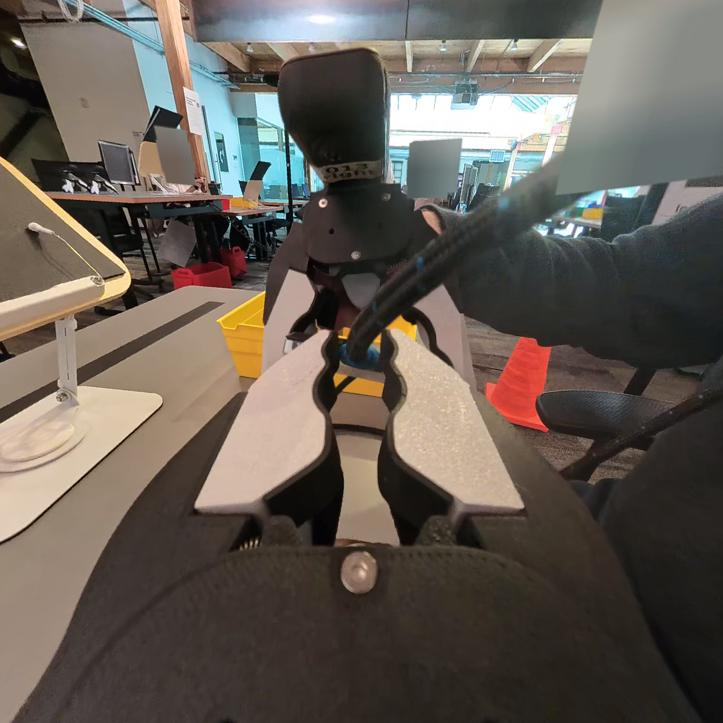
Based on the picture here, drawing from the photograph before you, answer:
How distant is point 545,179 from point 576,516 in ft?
0.225

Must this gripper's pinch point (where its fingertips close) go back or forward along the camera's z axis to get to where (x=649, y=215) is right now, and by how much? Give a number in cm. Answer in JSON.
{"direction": "forward", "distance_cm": 38.8}

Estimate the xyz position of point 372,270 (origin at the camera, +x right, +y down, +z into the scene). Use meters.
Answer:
(0.007, -0.061, 0.203)

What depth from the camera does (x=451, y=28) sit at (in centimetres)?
316.2

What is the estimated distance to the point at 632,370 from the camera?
2006 millimetres

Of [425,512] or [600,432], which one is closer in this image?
[425,512]

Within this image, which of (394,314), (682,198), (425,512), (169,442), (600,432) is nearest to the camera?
(425,512)

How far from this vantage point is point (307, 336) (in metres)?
0.188

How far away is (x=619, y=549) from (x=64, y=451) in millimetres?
542

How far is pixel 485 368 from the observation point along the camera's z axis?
78.28 inches

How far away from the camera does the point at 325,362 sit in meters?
0.105

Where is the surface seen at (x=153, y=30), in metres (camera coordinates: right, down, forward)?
(-3.269, -5.197, 4.766)

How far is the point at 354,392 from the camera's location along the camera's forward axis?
0.475 m

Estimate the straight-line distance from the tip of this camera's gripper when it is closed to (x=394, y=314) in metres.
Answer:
0.052

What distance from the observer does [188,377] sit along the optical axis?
501mm

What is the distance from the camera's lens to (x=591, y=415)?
0.348 m

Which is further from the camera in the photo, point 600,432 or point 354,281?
point 600,432

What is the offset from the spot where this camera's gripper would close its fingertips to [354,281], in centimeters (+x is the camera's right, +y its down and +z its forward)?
(-0.5, -4.6, 7.0)

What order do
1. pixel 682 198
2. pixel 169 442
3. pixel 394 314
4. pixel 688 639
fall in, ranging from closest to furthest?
pixel 394 314, pixel 688 639, pixel 169 442, pixel 682 198

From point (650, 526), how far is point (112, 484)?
0.472 m

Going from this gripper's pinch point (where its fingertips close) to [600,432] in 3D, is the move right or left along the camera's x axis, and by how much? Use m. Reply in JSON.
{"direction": "right", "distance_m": 0.259}

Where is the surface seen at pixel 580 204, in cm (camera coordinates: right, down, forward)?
(283.2, -203.0, 391.6)

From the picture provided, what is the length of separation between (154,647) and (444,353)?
16.6 cm

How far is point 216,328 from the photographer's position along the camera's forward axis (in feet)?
2.199

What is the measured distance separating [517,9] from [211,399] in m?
4.739

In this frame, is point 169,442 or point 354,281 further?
point 169,442

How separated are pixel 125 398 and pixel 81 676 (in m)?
0.500
